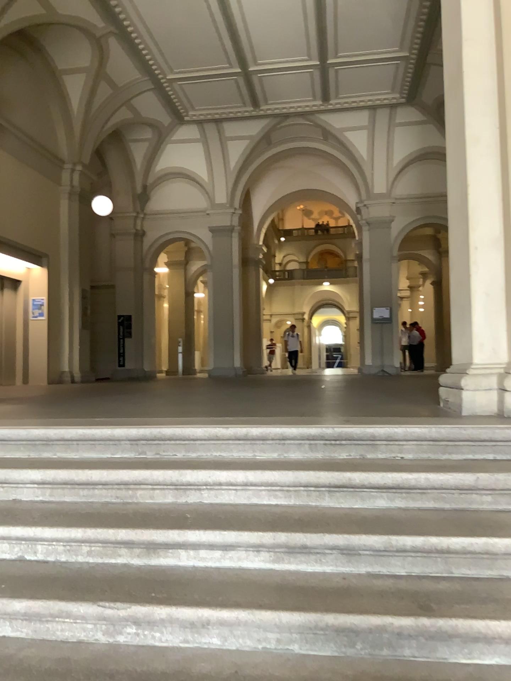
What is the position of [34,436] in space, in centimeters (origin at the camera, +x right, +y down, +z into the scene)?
(-105, 49, 273)

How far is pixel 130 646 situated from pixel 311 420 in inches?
56.0

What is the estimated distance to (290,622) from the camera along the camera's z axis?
1.74 meters

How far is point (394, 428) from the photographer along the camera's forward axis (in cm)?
259

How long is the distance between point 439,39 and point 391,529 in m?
3.31

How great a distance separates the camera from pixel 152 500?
233cm

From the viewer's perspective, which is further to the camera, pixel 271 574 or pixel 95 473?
pixel 95 473

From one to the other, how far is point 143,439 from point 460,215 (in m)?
2.13

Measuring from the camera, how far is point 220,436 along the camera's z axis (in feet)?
8.96

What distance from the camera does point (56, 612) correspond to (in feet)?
6.04

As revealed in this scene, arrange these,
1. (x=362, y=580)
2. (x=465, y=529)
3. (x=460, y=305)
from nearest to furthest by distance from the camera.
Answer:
(x=362, y=580)
(x=465, y=529)
(x=460, y=305)

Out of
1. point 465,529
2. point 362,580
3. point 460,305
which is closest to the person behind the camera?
point 362,580

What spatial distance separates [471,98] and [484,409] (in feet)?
5.78

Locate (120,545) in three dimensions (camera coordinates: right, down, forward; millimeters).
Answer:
(-501, 791, 2123)

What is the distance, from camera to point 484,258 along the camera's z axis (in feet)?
10.5

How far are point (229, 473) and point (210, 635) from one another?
0.82m

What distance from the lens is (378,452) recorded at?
2516 millimetres

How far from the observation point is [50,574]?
198 centimetres

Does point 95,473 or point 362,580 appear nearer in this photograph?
point 362,580

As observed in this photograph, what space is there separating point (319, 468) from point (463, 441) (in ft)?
2.06

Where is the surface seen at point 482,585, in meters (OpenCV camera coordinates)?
(0.74, 0.83, 1.87)

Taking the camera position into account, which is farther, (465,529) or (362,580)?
(465,529)

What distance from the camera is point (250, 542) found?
2064mm
